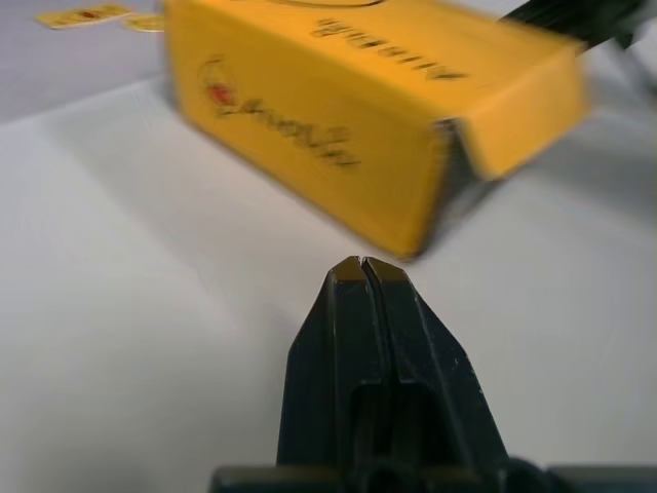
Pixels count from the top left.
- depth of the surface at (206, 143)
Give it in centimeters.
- Approximately 21.5 centimeters.
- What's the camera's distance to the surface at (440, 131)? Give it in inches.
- Approximately 5.4 inches.
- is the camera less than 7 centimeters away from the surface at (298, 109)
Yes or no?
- No.
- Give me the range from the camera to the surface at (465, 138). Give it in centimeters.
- Approximately 14.1 centimeters.
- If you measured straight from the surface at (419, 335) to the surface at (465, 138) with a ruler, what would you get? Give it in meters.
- Approximately 0.096 meters.
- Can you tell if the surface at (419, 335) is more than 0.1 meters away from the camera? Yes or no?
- No.
